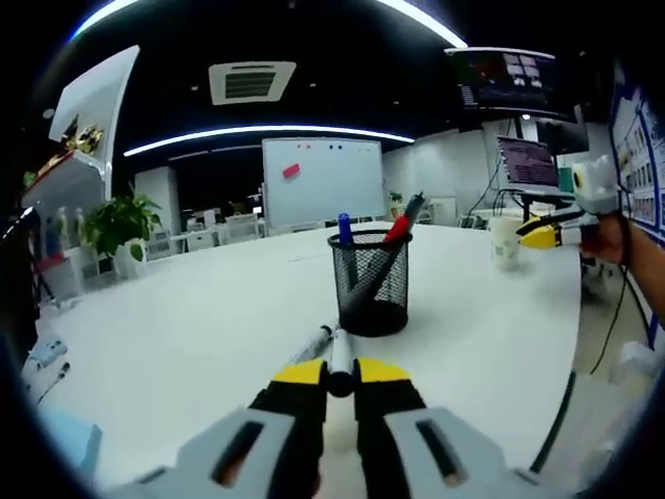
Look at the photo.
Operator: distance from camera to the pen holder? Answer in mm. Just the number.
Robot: 192
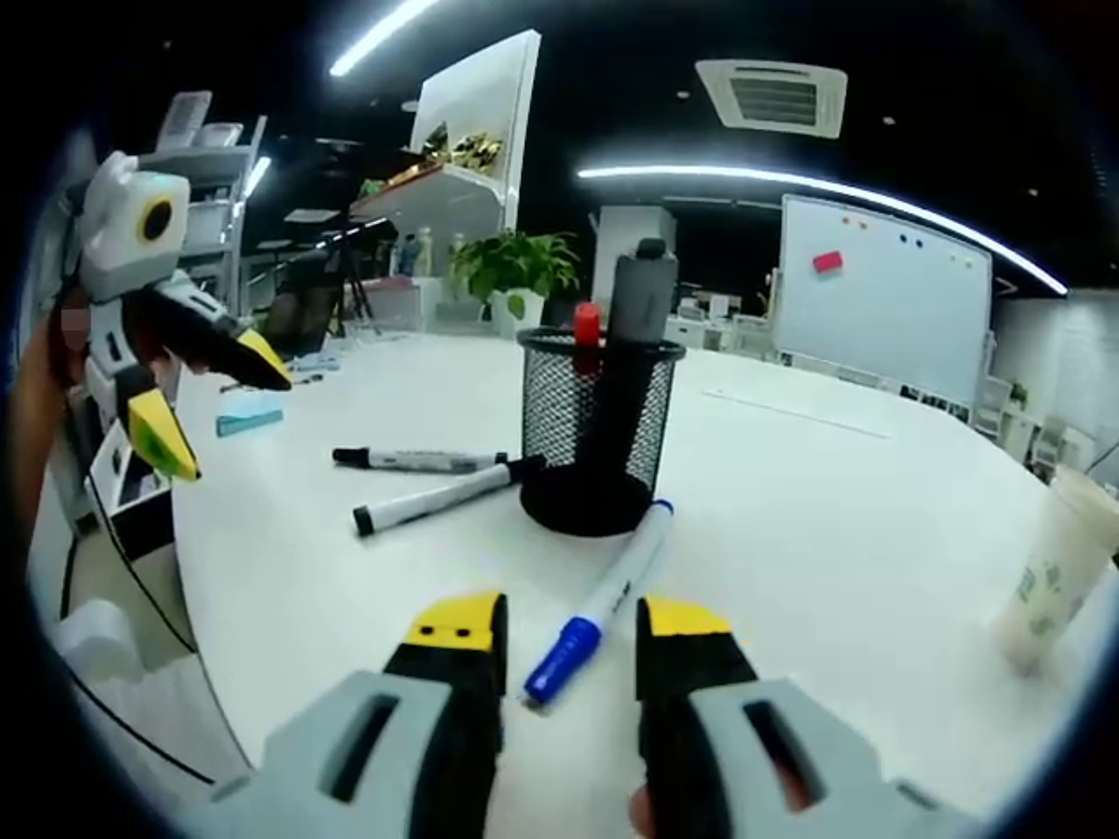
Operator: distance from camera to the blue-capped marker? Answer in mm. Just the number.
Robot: 109
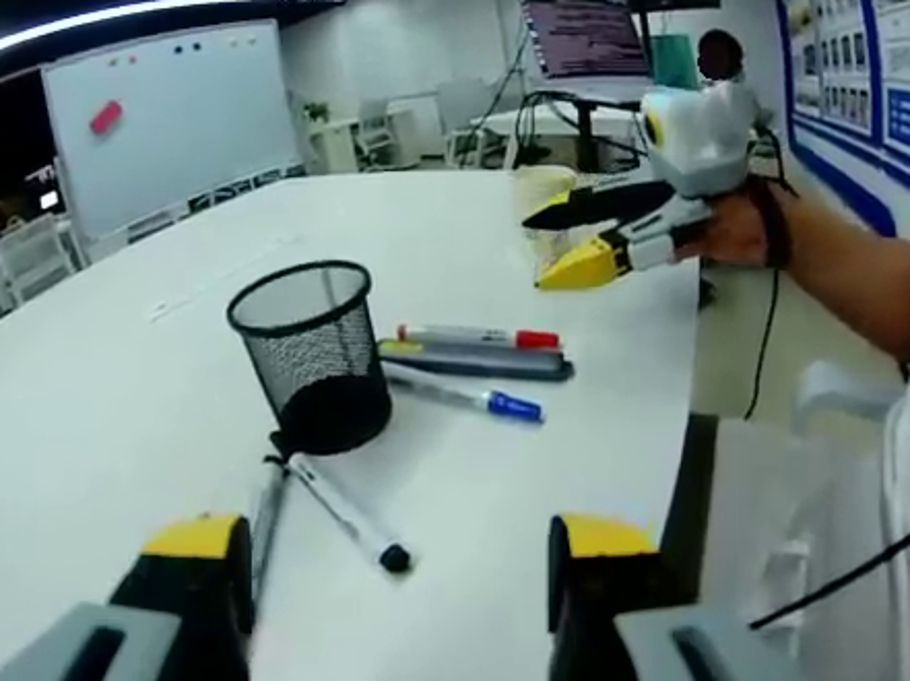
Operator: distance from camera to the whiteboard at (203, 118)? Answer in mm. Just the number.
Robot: 1256
